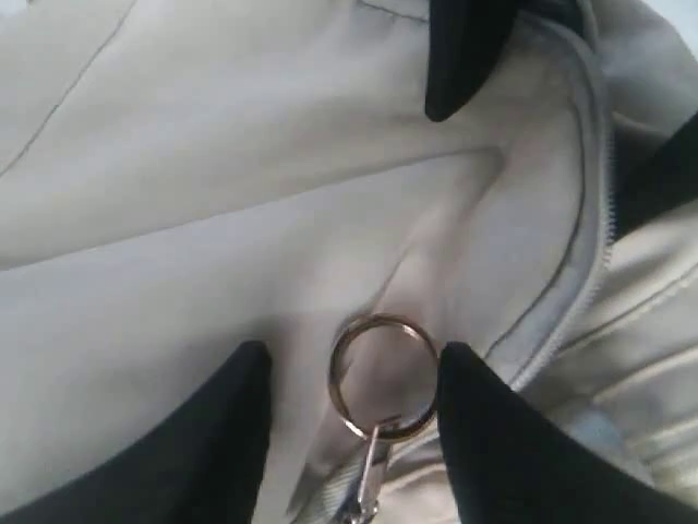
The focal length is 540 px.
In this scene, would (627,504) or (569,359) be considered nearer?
(627,504)

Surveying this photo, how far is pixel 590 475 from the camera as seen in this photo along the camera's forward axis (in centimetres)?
7.0

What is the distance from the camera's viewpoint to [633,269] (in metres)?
0.137

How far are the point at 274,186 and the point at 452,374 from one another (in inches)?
3.06

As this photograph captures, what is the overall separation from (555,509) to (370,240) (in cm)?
8.6

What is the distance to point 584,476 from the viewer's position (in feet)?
0.229

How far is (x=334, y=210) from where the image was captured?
5.71 inches

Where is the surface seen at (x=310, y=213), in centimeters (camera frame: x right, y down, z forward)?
(-1.0, -0.7, 14.6)

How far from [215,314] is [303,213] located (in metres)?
0.036

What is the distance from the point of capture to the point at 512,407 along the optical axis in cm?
8.8

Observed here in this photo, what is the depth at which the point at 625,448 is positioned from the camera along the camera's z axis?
0.408 feet

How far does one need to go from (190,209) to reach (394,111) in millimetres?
65

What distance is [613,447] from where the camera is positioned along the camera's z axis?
12.5cm

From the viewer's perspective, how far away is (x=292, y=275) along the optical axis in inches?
5.56

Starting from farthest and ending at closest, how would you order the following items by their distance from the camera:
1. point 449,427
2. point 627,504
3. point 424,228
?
point 424,228 > point 449,427 > point 627,504

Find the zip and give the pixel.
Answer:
[599, 248]

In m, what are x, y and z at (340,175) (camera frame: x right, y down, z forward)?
(-0.002, -0.018, 0.153)

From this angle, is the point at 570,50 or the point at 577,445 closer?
the point at 577,445
